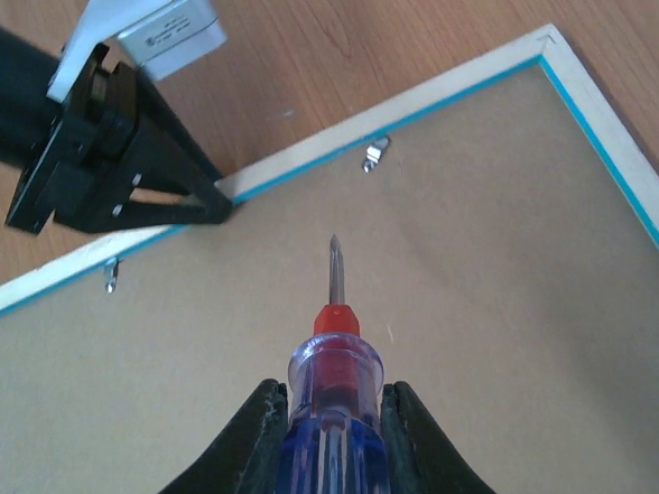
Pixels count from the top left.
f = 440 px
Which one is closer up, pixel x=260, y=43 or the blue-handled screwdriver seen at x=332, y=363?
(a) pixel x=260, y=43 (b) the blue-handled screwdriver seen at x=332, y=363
b
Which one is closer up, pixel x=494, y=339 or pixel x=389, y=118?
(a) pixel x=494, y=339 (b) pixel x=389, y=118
a
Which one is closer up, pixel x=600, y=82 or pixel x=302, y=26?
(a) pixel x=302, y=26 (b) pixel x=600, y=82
b
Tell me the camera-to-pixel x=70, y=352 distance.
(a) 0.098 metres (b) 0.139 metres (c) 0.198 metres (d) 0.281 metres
d
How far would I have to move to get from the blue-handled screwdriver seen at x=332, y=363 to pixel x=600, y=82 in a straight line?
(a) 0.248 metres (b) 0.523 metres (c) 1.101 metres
a
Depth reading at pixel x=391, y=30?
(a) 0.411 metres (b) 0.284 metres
b
